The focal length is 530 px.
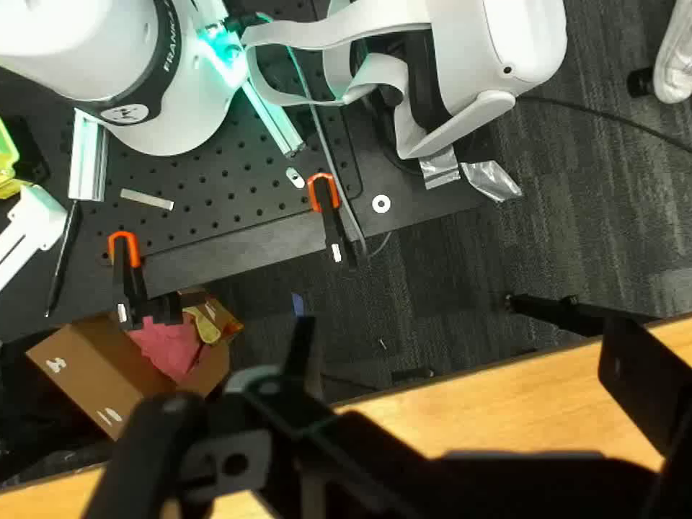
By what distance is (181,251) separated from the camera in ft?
1.824

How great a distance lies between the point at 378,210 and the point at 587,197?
90.9 centimetres

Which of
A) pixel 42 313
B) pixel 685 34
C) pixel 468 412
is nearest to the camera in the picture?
pixel 468 412

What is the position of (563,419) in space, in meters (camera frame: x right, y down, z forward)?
(0.175, 0.129, 0.419)

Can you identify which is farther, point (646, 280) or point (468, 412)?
point (646, 280)

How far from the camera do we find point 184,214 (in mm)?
552

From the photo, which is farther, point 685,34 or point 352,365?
point 352,365

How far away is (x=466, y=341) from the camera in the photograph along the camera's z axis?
1291 millimetres

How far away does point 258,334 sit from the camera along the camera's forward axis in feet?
4.439

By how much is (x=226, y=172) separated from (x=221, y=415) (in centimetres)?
46.1

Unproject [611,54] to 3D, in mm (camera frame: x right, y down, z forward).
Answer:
(627, -485, 1232)

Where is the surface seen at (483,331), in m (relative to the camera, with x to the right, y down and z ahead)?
(0.337, 0.176, 1.286)

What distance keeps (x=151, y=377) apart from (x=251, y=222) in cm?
78.8

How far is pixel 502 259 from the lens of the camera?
1277mm

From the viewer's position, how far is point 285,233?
54.4 centimetres

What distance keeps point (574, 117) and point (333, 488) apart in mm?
1337

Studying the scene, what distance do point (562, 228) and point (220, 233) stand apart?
3.169 ft

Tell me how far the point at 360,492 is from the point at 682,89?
4.431 feet

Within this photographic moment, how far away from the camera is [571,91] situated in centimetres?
124.6

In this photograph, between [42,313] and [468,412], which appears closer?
[468,412]

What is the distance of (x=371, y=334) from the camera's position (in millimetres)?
1314

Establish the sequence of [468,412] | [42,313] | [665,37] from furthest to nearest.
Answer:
[665,37] > [42,313] > [468,412]

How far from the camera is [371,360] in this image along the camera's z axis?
131.6 cm
